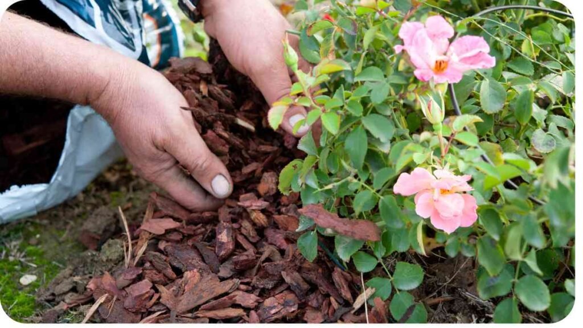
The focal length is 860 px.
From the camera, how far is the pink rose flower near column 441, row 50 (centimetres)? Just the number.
63.5

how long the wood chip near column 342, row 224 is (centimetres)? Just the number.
6.9

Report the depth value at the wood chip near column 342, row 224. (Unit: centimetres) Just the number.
70.2

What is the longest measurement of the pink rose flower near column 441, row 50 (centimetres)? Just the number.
7.2

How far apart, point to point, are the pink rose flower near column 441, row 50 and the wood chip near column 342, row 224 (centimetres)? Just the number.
16.3

